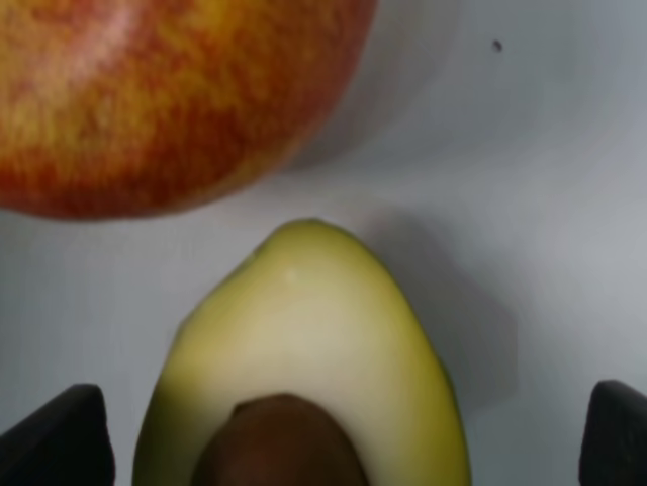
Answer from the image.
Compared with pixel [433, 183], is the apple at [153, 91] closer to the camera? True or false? True
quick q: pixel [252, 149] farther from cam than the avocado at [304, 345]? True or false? False
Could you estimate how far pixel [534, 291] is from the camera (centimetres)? Close to 14.9 centimetres.
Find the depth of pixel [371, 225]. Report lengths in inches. 5.8 inches.
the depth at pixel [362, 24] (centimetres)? I'd say 8.7 centimetres.
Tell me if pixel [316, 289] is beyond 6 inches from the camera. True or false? False
